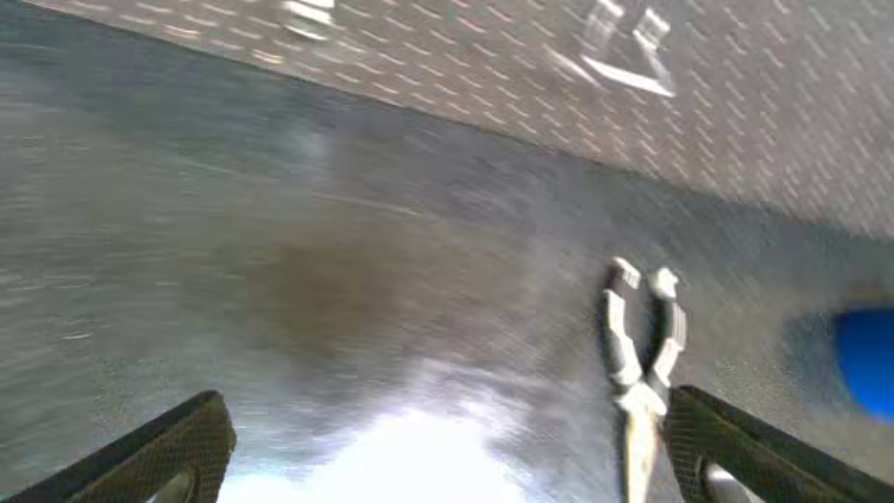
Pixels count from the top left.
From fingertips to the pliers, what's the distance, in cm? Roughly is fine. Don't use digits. Twenty-five centimetres.
